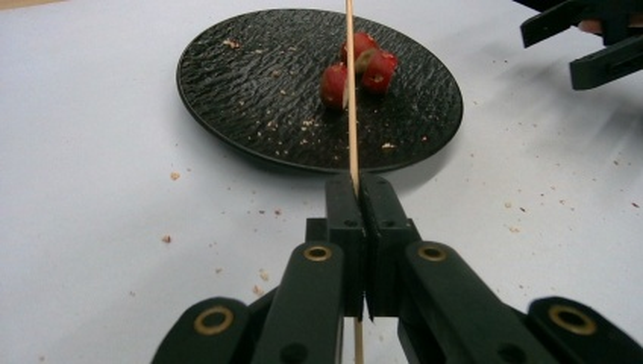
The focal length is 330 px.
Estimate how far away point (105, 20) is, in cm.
29.4
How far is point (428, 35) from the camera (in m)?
0.359
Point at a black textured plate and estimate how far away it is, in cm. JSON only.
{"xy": [254, 62], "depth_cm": 26.0}
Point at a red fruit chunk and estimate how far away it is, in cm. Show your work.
Pixel: (382, 64)
Edge pixels: (372, 91), (386, 52)
Size in the image = √((386 − 372)² + (91 − 52)²) = 41 px
Real size ≈ 2.9 cm
Depth = focal length × real size / size in the image = 330 × 2.9 / 41 = 23.3 cm
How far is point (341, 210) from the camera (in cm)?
8.7
